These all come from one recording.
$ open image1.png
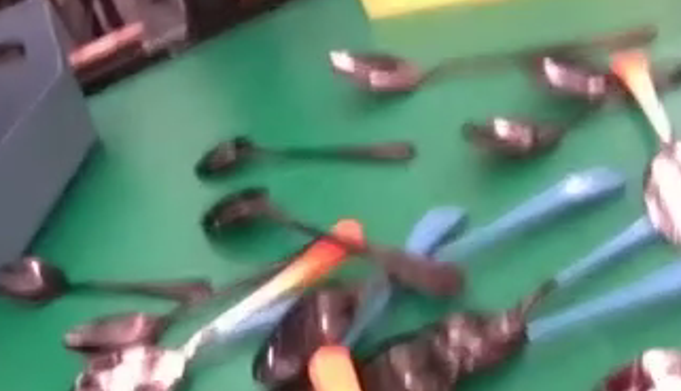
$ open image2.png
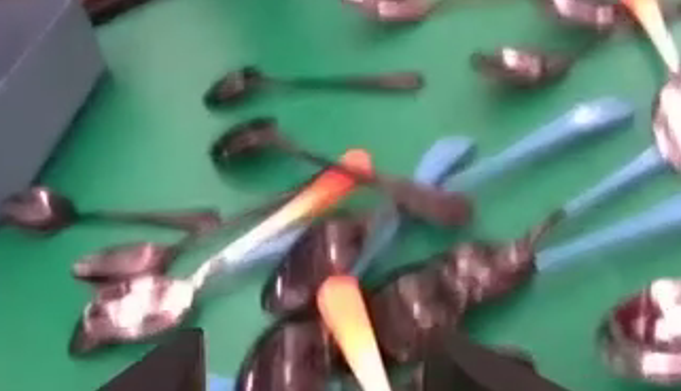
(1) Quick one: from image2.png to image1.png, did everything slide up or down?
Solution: down
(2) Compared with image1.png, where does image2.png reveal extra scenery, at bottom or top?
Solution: bottom
